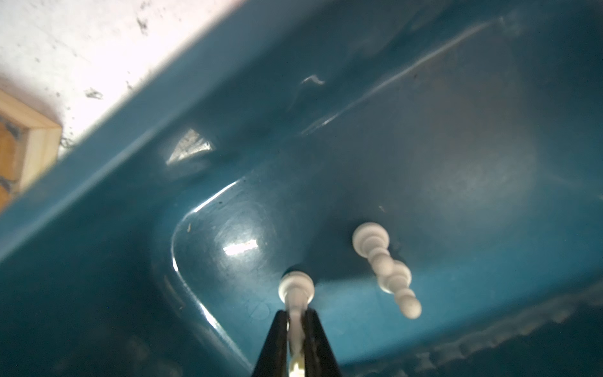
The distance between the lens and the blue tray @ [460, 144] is 8.9 cm.
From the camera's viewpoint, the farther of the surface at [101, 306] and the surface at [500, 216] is the surface at [500, 216].
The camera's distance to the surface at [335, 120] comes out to 8.7 cm.
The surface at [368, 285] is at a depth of 10.9 cm.
